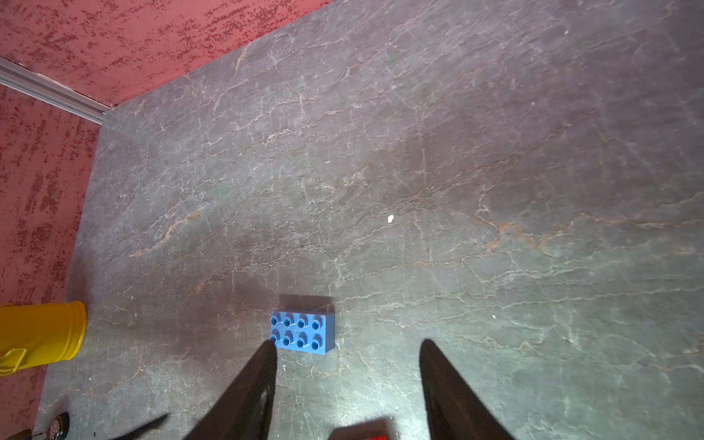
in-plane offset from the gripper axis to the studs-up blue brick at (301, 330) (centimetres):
4 to the left, 11 down
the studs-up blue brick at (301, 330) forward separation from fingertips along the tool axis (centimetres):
10
